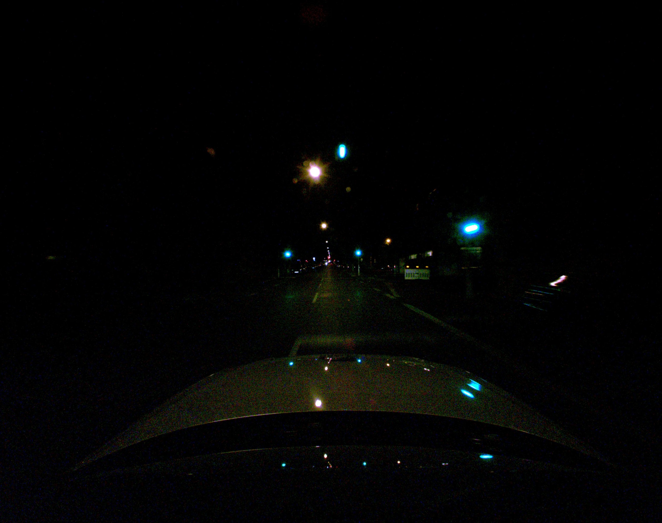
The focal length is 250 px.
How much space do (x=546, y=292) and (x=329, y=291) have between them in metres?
11.0

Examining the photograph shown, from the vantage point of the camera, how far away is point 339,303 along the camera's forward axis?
370 inches

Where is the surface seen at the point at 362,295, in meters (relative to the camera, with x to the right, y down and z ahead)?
(1.28, 1.67, 11.68)

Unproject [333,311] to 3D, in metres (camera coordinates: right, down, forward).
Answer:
(-0.06, 1.61, 7.80)

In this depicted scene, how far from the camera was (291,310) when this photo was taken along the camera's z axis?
8.30 metres

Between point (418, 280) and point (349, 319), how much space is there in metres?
15.6

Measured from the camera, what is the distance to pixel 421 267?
27.2m

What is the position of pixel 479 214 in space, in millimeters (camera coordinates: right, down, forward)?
(5434, -1697, 9384)

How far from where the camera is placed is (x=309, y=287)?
651 inches

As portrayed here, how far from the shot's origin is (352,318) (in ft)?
22.8

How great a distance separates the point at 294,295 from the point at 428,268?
17.3 metres

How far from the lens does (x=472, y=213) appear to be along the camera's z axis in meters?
9.25

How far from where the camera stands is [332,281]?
71.5ft

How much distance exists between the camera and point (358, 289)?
47.0 feet

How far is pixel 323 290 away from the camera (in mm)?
14070
